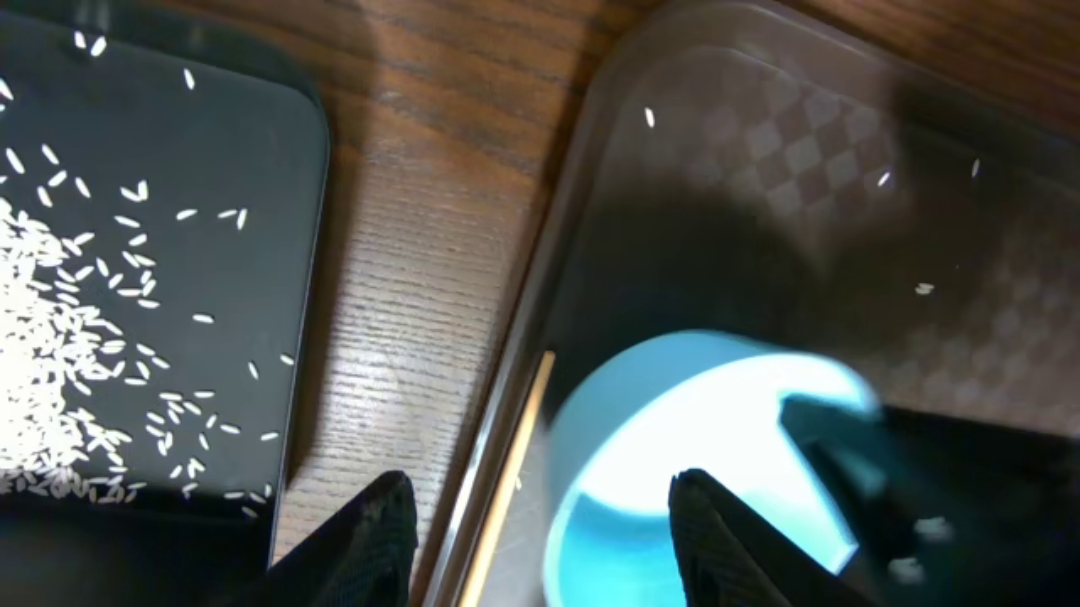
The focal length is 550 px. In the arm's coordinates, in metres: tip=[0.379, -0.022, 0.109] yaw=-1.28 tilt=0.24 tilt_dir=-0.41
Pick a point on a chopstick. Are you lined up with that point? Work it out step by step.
Chopstick: pixel (523, 435)
Where the gripper would land: (492, 311)
Error right in the picture ≈ 0.012 m
Error up in the picture ≈ -0.053 m
Picture right, in the arm's axes = (cos(yaw), sin(yaw)) = (cos(-1.28), sin(-1.28)) = (0.287, -0.958)
Picture up, in the arm's axes = (-sin(yaw), cos(yaw)) = (0.958, 0.287)
Move = error right · picture right + error up · picture up = 0.012 · (0.287, -0.958) + (-0.053) · (0.958, 0.287) = (-0.047, -0.027) m
Goal = tip + move = (0.379, -0.022) + (-0.047, -0.027) = (0.332, -0.049) m
Distance to move = √((-0.047)² + (-0.027)²) = 0.054 m
Lined up (within 0.02 m)? 0.054 ≥ 0.02, so no
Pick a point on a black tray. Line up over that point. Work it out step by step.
Black tray: pixel (223, 142)
Where the gripper would land: (492, 311)
Error right in the picture ≈ -0.085 m
Error up in the picture ≈ 0.060 m
Picture right, in the arm's axes = (cos(yaw), sin(yaw)) = (cos(-1.28), sin(-1.28)) = (0.287, -0.958)
Picture up, in the arm's axes = (-sin(yaw), cos(yaw)) = (0.958, 0.287)
Move = error right · picture right + error up · picture up = -0.085 · (0.287, -0.958) + 0.060 · (0.958, 0.287) = (0.033, 0.099) m
Goal = tip + move = (0.379, -0.022) + (0.033, 0.099) = (0.412, 0.077) m
Distance to move = √(0.033² + 0.099²) = 0.104 m
Lined up before moving (within 0.02 m)? 0.104 ≥ 0.02, so no
